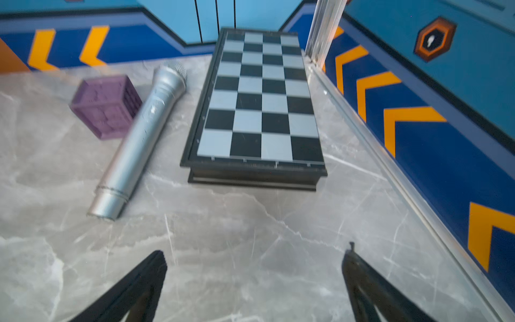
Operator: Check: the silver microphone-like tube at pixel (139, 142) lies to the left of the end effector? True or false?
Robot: true
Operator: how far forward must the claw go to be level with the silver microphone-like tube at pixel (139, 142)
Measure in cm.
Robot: roughly 13.6 centimetres
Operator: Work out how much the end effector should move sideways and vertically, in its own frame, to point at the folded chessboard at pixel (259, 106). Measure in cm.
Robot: right by 0.7 centimetres, up by 3.8 centimetres
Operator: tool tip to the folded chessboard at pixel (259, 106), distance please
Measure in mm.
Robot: roughly 187 millimetres
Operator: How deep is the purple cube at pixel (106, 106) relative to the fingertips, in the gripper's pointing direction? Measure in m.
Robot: roughly 0.158 metres
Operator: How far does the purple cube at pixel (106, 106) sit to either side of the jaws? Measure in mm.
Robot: left by 180 millimetres
